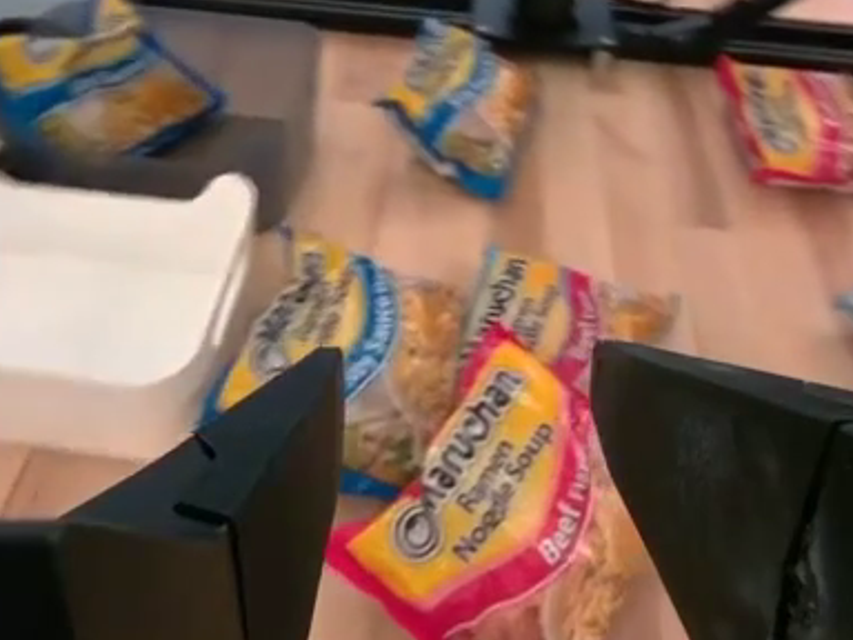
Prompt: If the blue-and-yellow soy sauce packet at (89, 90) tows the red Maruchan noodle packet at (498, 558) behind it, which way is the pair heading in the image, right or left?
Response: left

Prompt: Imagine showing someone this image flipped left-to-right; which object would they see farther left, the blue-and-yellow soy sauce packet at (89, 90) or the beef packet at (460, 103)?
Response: the beef packet

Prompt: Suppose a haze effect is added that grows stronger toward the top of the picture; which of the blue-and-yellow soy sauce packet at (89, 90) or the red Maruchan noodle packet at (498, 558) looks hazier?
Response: the blue-and-yellow soy sauce packet

